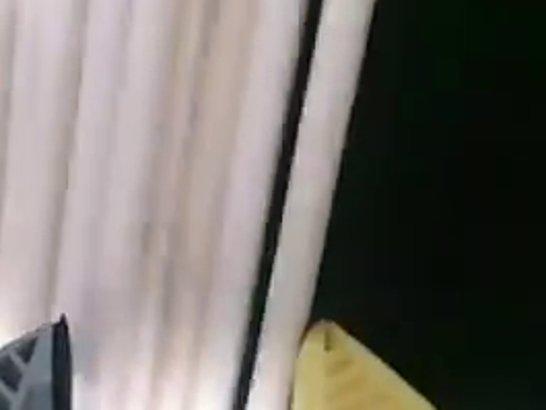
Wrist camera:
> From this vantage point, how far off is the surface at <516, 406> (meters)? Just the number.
0.12
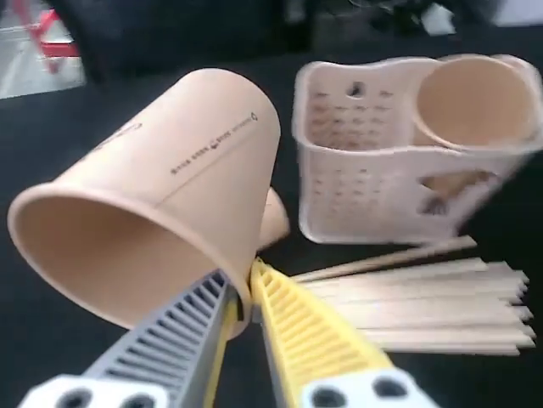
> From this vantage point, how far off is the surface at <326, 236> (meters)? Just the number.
0.37
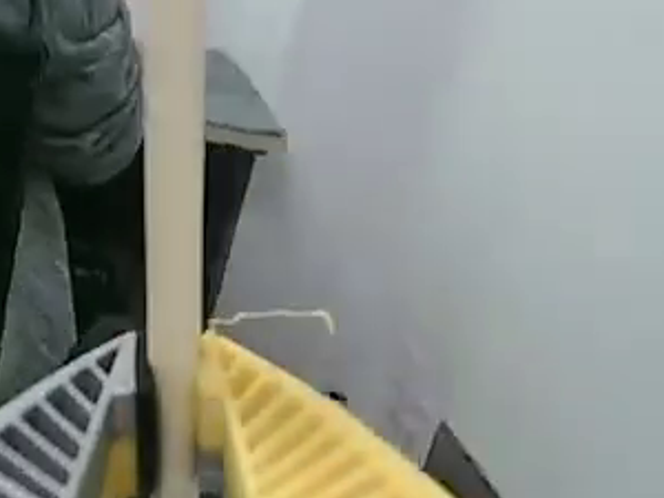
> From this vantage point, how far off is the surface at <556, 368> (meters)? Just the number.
1.10
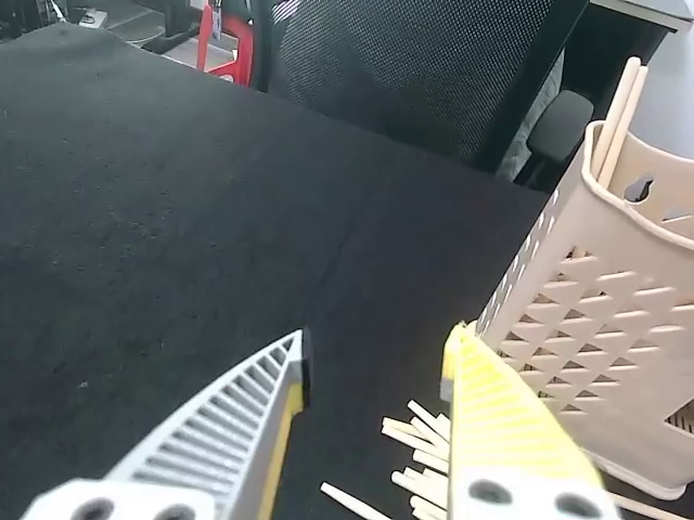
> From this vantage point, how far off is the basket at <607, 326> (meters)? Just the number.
0.22
